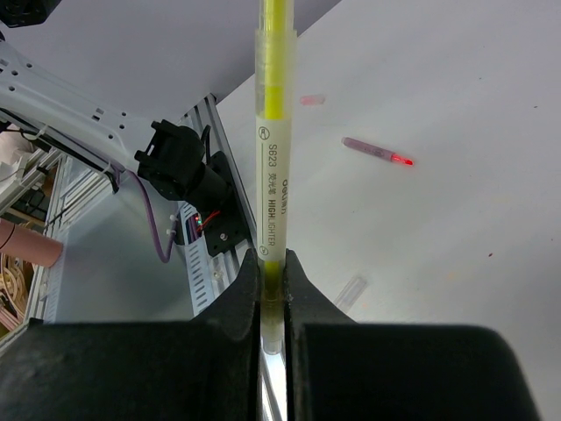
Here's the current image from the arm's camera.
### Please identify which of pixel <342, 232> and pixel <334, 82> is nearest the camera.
Pixel <342, 232>.

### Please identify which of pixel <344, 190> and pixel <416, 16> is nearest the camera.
Pixel <344, 190>.

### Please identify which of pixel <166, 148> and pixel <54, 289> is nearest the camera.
Pixel <166, 148>.

